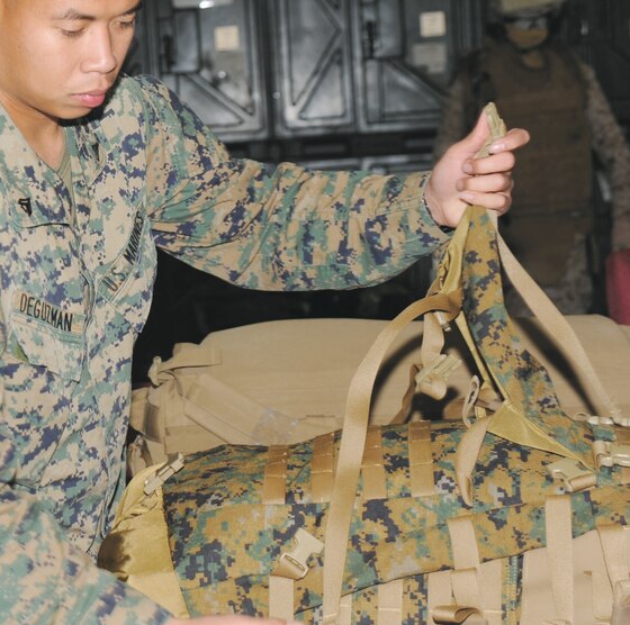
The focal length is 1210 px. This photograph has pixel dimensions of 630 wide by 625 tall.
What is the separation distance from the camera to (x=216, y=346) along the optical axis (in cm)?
198

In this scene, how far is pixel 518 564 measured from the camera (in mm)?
1341

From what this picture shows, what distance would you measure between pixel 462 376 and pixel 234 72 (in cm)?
538

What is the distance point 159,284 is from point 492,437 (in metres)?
3.76

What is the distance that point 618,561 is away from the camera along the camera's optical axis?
132 centimetres

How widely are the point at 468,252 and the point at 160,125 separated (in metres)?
0.40

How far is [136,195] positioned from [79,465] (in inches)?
12.8

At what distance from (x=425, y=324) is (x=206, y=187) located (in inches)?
13.0

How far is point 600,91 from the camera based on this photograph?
16.0 ft

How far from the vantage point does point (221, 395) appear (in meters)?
1.91

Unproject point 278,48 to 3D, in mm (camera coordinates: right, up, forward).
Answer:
(-214, 1541, 7070)

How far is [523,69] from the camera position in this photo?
507cm

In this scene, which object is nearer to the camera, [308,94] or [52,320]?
[52,320]

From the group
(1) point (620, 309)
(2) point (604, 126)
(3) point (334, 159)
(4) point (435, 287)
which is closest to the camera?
(4) point (435, 287)

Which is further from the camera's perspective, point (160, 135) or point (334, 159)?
point (334, 159)

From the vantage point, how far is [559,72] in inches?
197

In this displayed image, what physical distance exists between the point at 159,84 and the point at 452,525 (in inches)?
25.7

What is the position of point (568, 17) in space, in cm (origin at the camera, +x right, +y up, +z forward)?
(143, 167, 687)

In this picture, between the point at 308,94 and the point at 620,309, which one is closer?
the point at 620,309

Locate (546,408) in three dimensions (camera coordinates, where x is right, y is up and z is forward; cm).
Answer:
(27, -11, 142)

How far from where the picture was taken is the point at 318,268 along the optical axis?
1565mm

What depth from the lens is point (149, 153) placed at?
4.72 ft

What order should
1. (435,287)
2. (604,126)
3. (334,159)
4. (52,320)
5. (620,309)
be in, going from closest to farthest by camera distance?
1. (52,320)
2. (435,287)
3. (620,309)
4. (604,126)
5. (334,159)
